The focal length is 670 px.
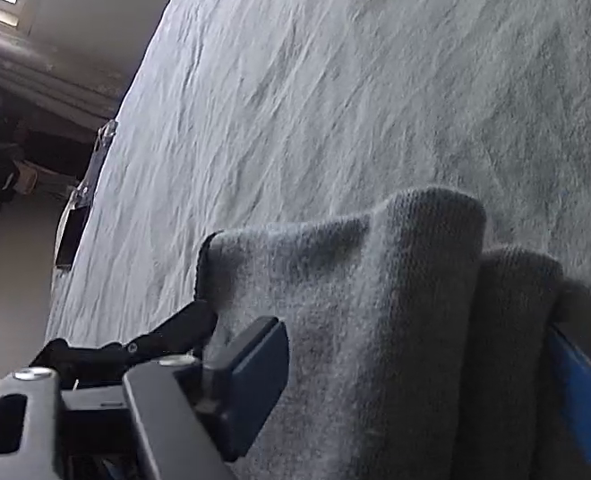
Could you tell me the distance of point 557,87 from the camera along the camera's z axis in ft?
0.710

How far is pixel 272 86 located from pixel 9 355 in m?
2.058

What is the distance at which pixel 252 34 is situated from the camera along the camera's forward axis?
645 millimetres

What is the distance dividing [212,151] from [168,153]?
230 mm

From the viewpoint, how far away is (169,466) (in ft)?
0.238

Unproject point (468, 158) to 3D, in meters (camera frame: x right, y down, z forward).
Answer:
(0.068, -0.032, 0.253)

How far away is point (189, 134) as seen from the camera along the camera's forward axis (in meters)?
0.763

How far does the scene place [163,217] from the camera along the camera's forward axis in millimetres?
751

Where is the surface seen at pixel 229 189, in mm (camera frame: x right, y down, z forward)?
(-54, -41, 545)

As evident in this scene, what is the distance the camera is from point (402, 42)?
13.35 inches

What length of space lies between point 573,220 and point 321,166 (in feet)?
0.688

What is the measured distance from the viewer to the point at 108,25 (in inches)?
100.68

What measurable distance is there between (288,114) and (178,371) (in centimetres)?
39.0

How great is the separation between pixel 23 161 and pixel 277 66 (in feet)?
7.767

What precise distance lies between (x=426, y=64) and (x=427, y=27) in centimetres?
2.5

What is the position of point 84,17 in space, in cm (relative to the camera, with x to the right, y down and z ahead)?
(-88.9, -87.5, 252.7)

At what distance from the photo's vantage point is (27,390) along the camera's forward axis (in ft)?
0.284

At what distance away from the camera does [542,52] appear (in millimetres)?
229
